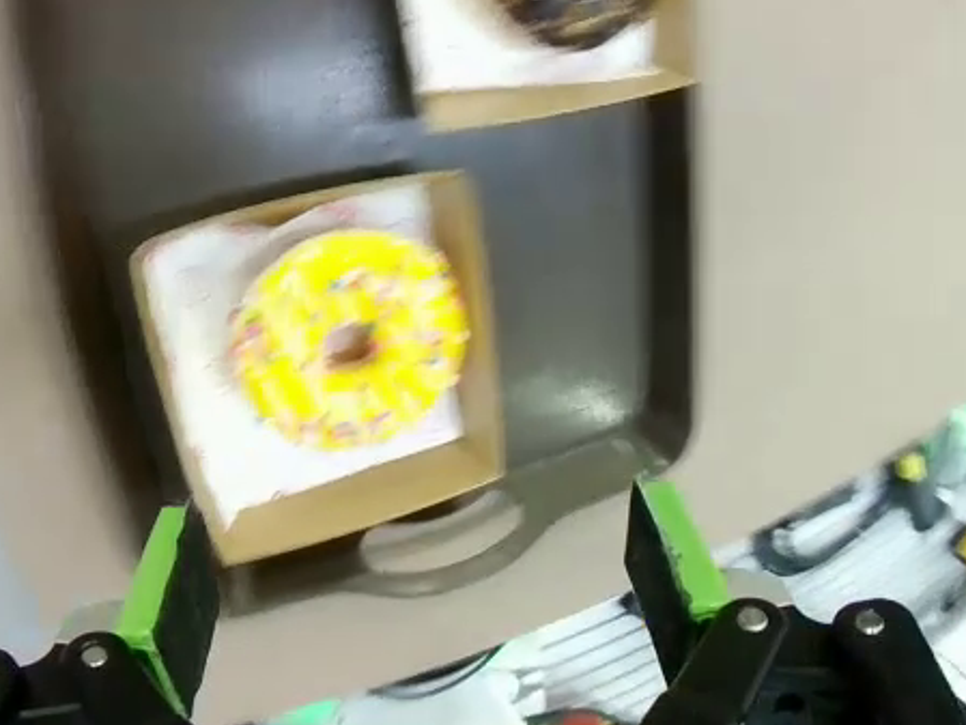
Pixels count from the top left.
Q: 5 in wide hole, the yellow donut pass or not
A: yes
Q: Tell me the distance between the cardboard box near (412, 485) and the dark tray near (209, 24).
A: around 8.6 in
Q: the cardboard box near (412, 485) or the dark tray near (209, 24) nearer to camera
A: the dark tray
